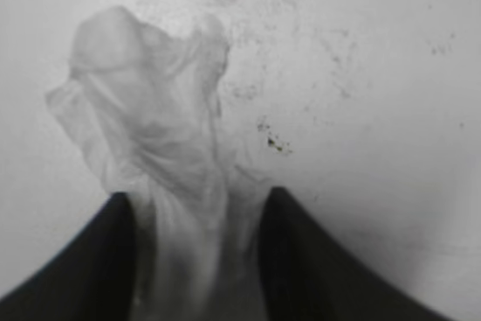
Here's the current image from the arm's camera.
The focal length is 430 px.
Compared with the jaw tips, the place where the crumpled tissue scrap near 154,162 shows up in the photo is higher.
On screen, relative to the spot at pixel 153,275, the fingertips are higher.
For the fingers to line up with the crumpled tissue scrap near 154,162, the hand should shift 1 centimetre left.
